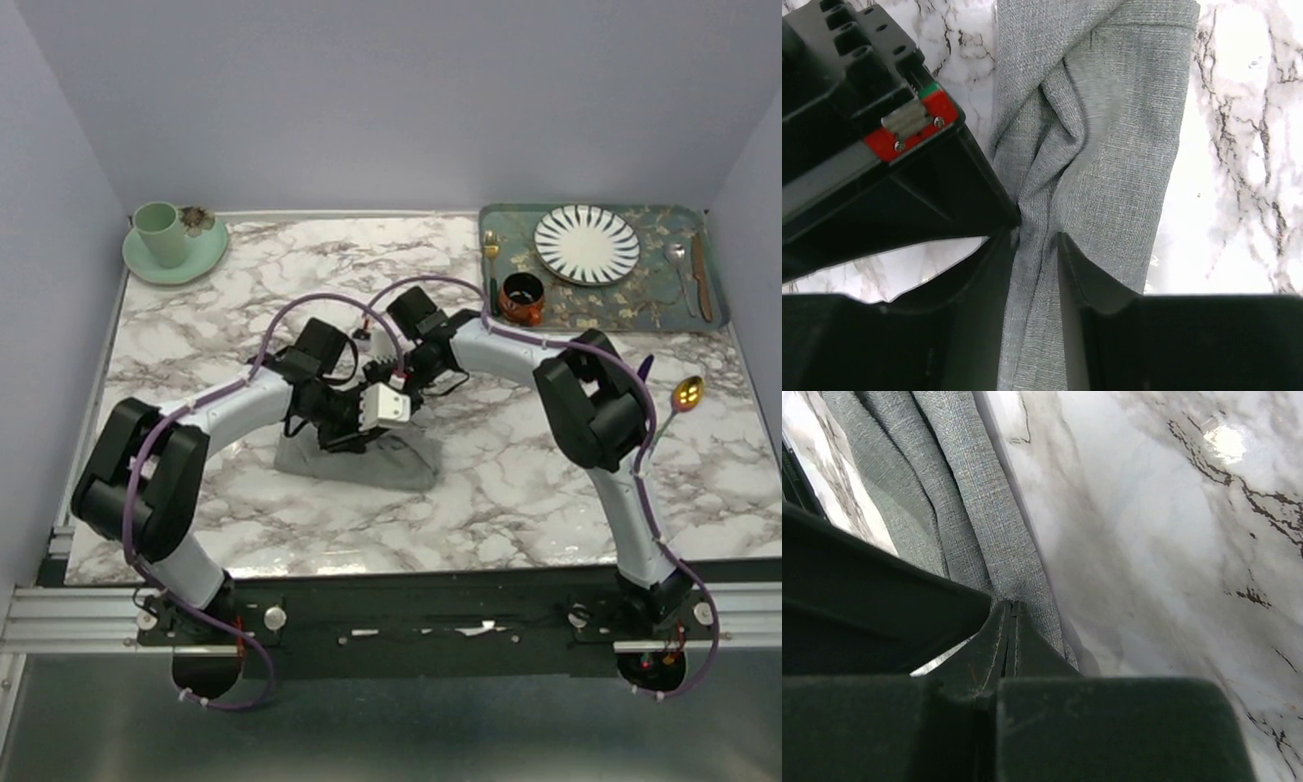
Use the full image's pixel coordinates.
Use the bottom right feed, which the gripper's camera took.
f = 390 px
Along the approach vector, what's the offset from the TCP to the napkin at (910, 450)? A rough figure will do. Write numbers in words.
Two inches
Is the napkin at (910, 450) on the left or right of the gripper as seen in the photo?
Left
